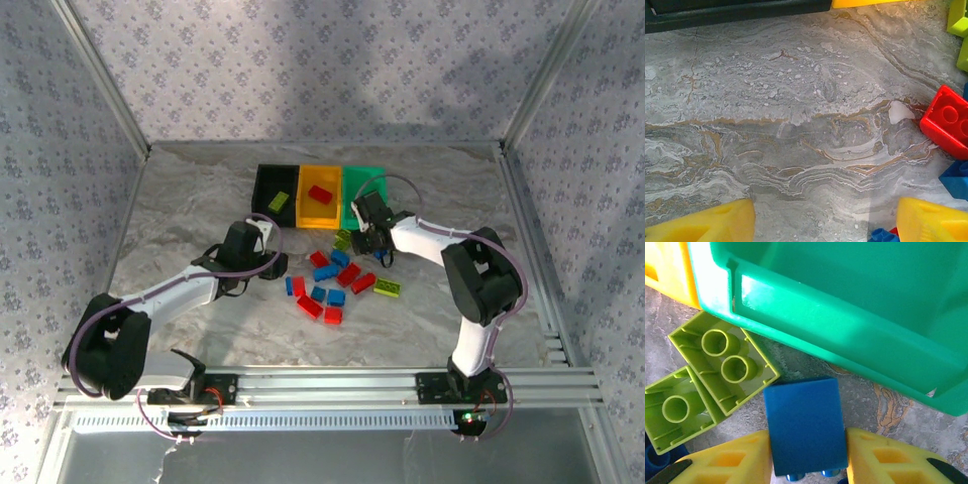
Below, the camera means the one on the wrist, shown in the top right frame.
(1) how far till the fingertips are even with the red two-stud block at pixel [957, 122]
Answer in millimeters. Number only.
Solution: 80
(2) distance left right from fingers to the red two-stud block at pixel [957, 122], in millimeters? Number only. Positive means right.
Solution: 94
